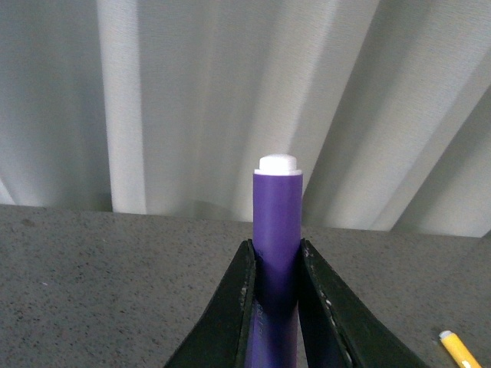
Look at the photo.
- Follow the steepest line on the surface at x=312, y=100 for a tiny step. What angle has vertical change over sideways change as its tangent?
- ~86 degrees
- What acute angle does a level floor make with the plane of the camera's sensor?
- ~56 degrees
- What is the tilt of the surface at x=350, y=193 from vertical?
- ~5 degrees
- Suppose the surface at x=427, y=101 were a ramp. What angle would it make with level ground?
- ~85 degrees
